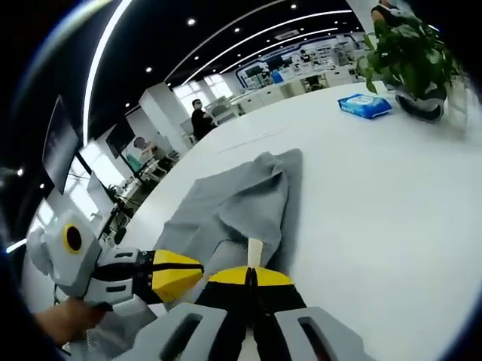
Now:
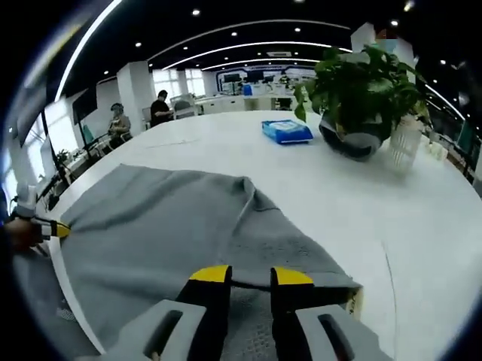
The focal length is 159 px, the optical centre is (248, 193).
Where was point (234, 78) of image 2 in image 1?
[256, 71]
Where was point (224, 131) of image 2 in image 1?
[302, 117]
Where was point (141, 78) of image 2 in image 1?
[166, 98]
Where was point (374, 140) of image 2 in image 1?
[441, 102]
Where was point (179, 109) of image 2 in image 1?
[217, 114]
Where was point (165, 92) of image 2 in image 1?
[199, 100]
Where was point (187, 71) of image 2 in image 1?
[206, 78]
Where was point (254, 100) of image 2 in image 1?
[287, 85]
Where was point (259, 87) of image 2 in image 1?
[287, 71]
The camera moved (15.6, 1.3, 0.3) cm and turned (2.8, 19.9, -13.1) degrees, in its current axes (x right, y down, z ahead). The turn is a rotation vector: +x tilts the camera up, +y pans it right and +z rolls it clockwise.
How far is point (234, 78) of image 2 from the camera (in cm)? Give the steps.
Same point in image 1: (256, 71)
Lens distortion: too large to triangulate
Estimated depth: about 449.1 cm
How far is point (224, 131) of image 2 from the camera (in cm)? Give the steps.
Same point in image 1: (302, 117)
Lens distortion: too large to triangulate
Estimated depth: about 56.5 cm
